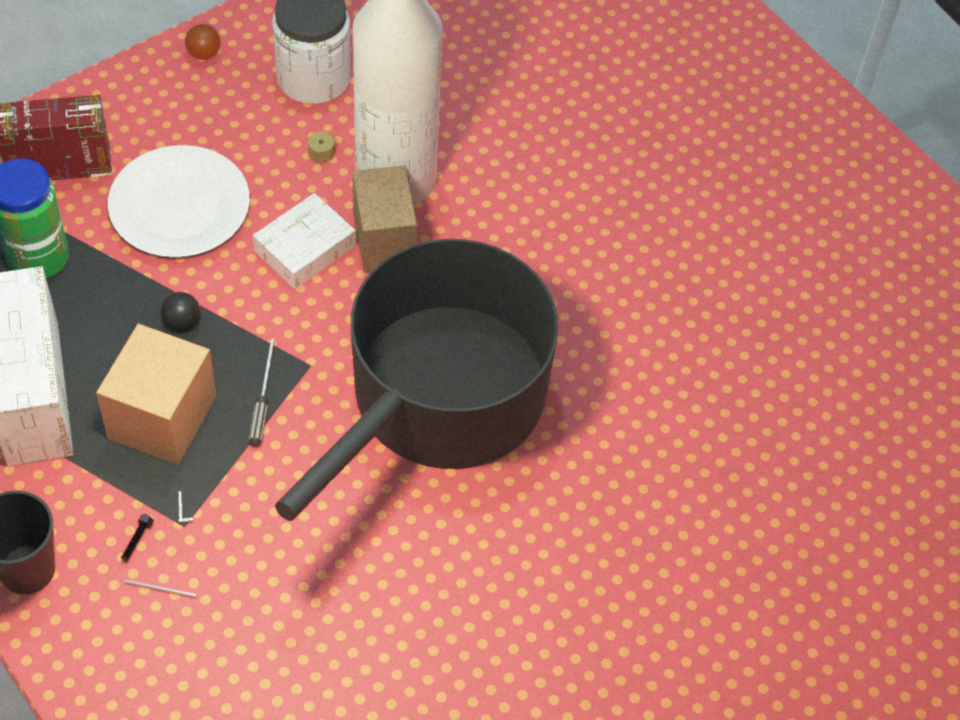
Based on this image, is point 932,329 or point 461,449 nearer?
point 461,449

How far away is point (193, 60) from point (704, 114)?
1.906 feet

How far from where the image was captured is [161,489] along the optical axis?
176.3cm

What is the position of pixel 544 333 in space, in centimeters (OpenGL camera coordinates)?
(6.4, 2.6, -181.3)

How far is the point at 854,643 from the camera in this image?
1.71 meters

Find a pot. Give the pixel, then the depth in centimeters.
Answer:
(443, 356), 185.7 centimeters

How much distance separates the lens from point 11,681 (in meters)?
2.47

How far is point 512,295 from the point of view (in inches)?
72.36

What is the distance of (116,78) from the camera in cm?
204.4

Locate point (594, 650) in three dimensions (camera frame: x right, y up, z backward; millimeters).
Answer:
(106, -270, -1693)

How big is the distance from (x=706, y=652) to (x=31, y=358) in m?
0.69

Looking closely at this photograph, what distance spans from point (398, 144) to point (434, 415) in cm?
32.4

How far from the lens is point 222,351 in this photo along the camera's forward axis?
6.076 feet

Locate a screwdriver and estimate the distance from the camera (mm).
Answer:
[260, 408], 1803 mm

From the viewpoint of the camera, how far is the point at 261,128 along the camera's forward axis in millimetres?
2014

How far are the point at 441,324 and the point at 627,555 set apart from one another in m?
0.32

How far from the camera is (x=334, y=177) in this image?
6.500 ft

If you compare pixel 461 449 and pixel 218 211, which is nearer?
pixel 461 449

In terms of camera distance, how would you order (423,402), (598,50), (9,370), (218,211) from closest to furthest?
(9,370)
(423,402)
(218,211)
(598,50)
